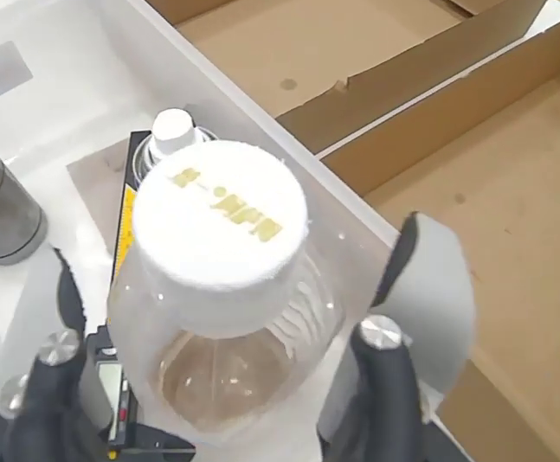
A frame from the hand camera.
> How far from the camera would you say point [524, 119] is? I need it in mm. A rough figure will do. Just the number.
347
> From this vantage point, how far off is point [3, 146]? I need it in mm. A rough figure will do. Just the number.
301
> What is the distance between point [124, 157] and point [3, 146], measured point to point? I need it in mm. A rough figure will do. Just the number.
101
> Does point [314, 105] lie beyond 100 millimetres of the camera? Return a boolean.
True
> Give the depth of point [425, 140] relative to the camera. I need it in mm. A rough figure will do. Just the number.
298
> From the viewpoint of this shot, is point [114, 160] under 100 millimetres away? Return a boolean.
False
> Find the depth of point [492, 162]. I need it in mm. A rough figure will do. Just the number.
323
